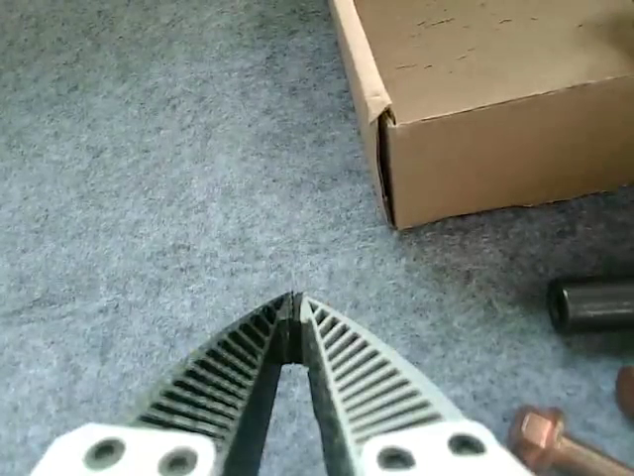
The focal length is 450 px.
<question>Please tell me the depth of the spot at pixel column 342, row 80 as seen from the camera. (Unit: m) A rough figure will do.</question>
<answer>Approx. 0.21 metres.</answer>
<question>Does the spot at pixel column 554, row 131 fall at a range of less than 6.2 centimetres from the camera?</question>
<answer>No.</answer>
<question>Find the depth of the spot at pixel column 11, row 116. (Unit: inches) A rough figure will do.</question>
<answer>Approx. 10 inches.</answer>
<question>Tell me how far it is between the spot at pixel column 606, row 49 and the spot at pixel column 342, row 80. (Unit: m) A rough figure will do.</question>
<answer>Approx. 0.11 metres.</answer>
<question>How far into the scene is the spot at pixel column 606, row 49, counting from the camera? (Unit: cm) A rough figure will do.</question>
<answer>Approx. 18 centimetres.</answer>
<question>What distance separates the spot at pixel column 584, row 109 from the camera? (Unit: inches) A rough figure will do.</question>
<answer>Approx. 5 inches.</answer>
